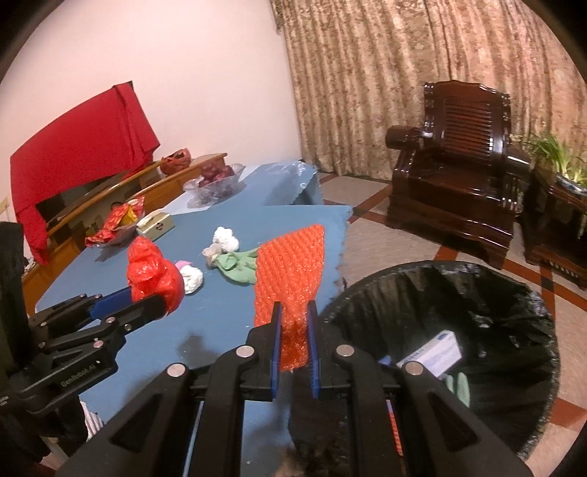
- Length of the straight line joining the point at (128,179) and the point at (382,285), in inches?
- Around 58.7 inches.
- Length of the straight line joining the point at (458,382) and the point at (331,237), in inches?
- Around 14.5 inches.
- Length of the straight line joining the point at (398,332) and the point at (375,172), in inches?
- Around 84.7 inches.
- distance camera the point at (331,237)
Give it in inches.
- Around 18.4 inches.
